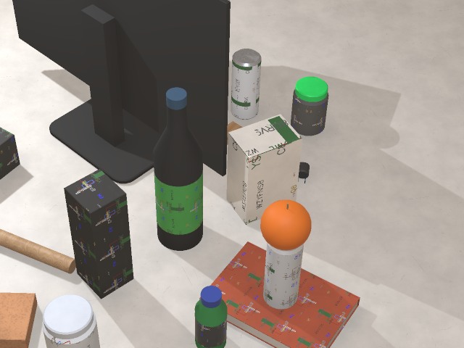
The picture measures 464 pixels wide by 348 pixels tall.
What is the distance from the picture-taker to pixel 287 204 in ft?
4.04

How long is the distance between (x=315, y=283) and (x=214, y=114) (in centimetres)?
30.8

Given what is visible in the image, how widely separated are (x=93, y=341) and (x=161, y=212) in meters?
0.28

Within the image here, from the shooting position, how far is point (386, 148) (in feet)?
5.44

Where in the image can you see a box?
(100, 232)

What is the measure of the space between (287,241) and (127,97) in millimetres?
473

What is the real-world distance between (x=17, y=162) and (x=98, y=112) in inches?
6.69

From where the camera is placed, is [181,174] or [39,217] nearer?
[181,174]

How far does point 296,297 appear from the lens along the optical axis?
1.36 meters

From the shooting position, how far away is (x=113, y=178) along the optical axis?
1.58 meters

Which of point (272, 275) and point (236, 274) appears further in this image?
point (236, 274)

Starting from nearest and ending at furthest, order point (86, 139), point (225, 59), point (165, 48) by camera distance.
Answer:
point (225, 59), point (165, 48), point (86, 139)

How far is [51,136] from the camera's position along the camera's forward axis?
1662 mm

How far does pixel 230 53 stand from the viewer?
1.86 m

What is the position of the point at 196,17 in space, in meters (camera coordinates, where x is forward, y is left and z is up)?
(1.304, 0.052, 0.228)

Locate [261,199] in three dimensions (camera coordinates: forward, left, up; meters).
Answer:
(1.490, -0.049, -0.042)

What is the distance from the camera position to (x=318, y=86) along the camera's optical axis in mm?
1628

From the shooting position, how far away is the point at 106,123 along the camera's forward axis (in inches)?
63.20
